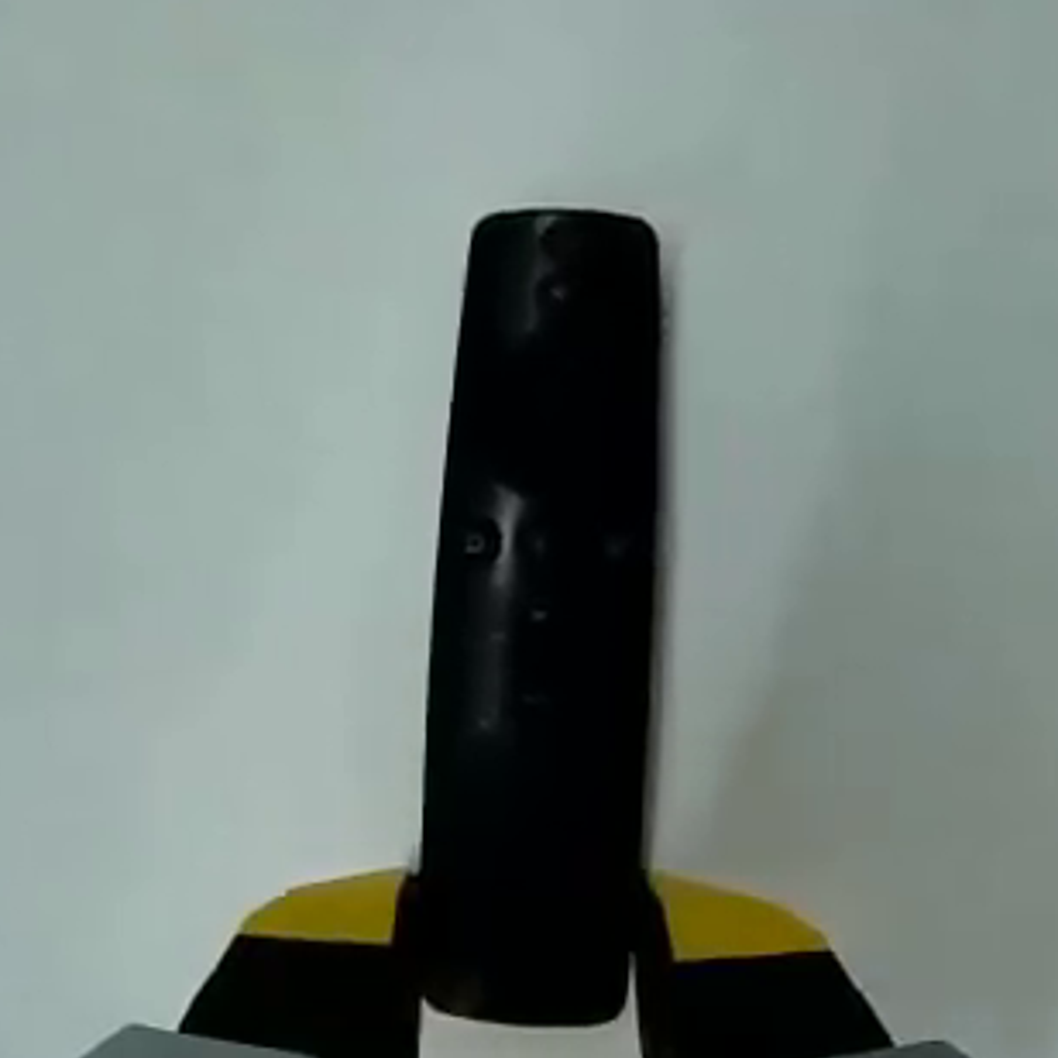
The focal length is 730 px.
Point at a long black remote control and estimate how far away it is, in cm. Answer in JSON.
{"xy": [530, 894], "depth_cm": 10.3}
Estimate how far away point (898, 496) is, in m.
0.132
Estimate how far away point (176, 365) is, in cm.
14.5
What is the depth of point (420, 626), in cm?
13.2
